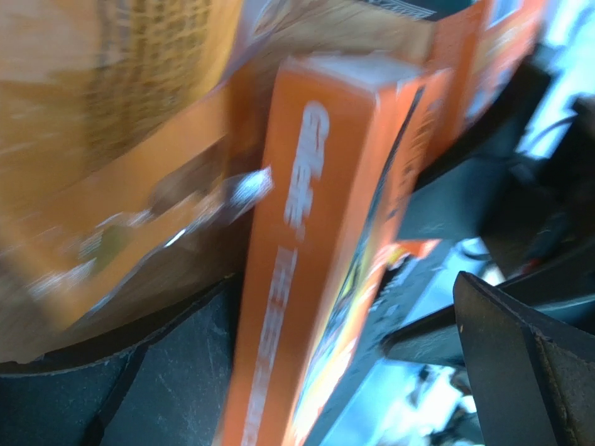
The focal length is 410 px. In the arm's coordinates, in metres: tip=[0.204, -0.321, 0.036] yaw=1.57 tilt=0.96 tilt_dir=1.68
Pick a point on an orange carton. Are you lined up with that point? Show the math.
Orange carton: at (354, 112)
Spot straight below the gripper: (283, 244)
Gap right in the image: about -0.008 m, after correcting for the viewing angle (in raw pixels, the point is right of the landing spot)
Gap up in the image: about 0.074 m
Image right, in the arm's axes = (cos(yaw), sin(yaw)) = (cos(1.57), sin(1.57)) = (0.001, 1.000)
Image up, in the arm's axes = (-sin(yaw), cos(yaw)) = (-1.000, 0.001)
Move = gap right * image right + gap up * image up = -0.008 * (0.001, 1.000) + 0.074 * (-1.000, 0.001) = (-0.074, -0.008) m
New position = tip + move = (0.204, -0.321) + (-0.074, -0.008) = (0.130, -0.329) m
Length of the move = sqrt((-0.074)^2 + (-0.008)^2) = 0.074 m
Lined up (within 0.02 m)? 0.074 >= 0.02, so no
